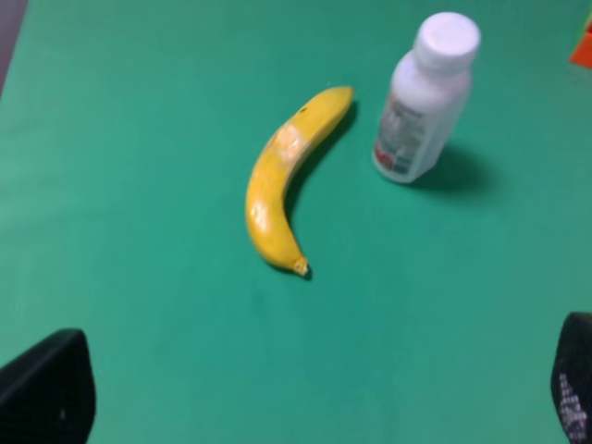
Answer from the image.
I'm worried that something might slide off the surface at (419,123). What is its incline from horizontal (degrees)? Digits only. 87
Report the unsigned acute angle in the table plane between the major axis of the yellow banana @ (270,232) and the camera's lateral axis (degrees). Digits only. 76
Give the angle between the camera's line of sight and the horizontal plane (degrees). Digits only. 63
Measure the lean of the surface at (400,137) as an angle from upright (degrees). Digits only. 0
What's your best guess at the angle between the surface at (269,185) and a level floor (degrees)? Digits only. 3
